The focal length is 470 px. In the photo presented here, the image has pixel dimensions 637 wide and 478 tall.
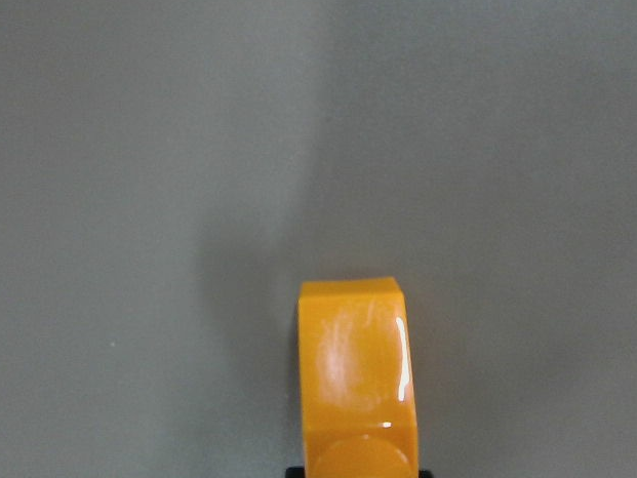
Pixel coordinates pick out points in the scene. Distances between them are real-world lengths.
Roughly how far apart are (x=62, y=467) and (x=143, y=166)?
12.8 centimetres

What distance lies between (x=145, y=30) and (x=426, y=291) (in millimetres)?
129

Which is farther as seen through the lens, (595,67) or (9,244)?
(9,244)

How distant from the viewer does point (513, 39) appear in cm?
14.5

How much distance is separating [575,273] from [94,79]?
0.572 feet

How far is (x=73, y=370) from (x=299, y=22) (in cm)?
15.3

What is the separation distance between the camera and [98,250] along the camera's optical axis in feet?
0.569

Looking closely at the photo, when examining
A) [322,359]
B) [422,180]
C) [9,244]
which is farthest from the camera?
[9,244]

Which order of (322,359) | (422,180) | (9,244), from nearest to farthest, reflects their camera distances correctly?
1. (322,359)
2. (422,180)
3. (9,244)

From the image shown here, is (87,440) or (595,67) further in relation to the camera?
(87,440)

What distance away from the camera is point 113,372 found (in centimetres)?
18.2

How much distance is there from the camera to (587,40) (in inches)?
5.63

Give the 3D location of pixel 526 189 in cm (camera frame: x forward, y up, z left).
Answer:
(15.3, 1.6, -6.7)

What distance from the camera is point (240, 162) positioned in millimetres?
162

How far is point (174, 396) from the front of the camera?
18.1 centimetres

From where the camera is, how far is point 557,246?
15.5 centimetres

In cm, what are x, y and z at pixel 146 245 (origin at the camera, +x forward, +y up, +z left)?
(17.1, -0.2, 6.2)

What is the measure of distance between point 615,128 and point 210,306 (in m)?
0.146

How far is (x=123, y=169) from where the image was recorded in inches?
6.57

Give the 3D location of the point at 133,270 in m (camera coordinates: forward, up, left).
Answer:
(0.173, -0.011, 0.067)

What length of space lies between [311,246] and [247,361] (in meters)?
0.050

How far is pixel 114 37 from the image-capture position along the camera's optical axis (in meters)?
0.159

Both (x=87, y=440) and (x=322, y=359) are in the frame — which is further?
(x=87, y=440)
